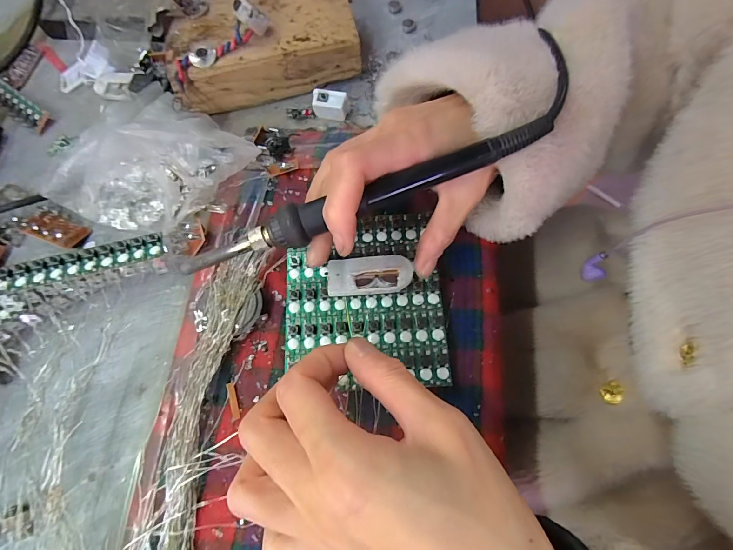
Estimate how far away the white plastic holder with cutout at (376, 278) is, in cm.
22.0
